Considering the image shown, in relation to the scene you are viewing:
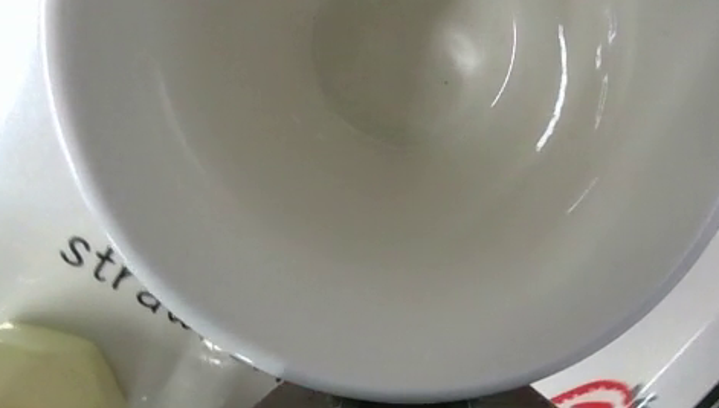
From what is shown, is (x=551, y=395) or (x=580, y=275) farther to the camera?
(x=551, y=395)

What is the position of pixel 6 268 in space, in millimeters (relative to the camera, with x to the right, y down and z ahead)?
(-124, 23, 243)

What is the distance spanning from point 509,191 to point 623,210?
0.029m

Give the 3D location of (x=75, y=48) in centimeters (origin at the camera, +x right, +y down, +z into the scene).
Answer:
(-3.6, -2.0, 9.0)

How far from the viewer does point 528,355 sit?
0.089 metres

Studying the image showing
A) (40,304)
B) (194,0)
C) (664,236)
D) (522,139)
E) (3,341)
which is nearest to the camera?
(664,236)

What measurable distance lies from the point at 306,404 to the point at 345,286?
0.024 m

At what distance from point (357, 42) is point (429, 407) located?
89mm

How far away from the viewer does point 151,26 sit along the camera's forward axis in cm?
10.3

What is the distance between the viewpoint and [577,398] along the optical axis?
0.820ft

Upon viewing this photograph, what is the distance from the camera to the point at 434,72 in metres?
0.157

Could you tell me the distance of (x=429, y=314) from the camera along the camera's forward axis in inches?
4.00

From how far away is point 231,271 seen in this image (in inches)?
3.96

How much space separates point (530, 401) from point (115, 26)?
0.253 ft

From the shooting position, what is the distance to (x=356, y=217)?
0.417ft

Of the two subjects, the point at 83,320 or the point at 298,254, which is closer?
the point at 298,254

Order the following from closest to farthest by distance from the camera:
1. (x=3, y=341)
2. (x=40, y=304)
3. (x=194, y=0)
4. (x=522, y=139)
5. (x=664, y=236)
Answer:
(x=664, y=236)
(x=194, y=0)
(x=522, y=139)
(x=3, y=341)
(x=40, y=304)

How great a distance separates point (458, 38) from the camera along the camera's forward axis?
0.504ft

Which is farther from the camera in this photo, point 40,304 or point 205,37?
point 40,304

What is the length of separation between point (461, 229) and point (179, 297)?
0.176 feet

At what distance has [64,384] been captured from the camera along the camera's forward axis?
21.6cm

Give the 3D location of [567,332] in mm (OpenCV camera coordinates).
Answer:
(29, 18, 89)

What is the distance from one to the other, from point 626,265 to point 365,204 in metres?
0.055
